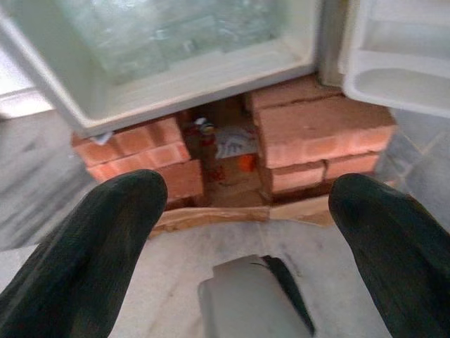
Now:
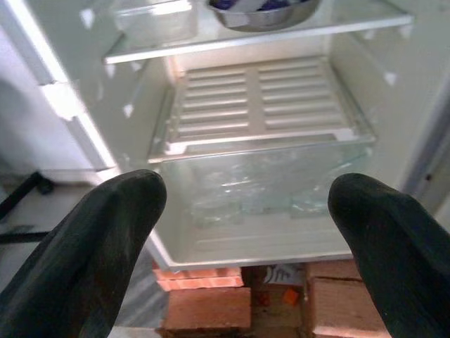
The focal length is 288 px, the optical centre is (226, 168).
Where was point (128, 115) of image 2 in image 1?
out of view
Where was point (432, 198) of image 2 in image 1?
out of view
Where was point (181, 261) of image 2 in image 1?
[98, 117]
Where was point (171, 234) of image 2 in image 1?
[75, 79]
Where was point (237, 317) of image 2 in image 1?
[187, 188]
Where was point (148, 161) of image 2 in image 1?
out of view
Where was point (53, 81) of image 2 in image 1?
out of view
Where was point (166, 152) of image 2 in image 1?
out of view
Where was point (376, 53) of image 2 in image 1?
out of view
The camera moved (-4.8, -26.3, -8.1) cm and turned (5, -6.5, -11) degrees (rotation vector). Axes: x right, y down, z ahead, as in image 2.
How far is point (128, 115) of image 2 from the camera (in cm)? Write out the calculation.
Same point in image 1: out of view, so can't triangulate
Depth by eye ~ 40.9 cm
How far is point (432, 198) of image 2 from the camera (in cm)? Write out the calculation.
Same point in image 1: out of view, so can't triangulate
Depth by eye ~ 34.8 cm
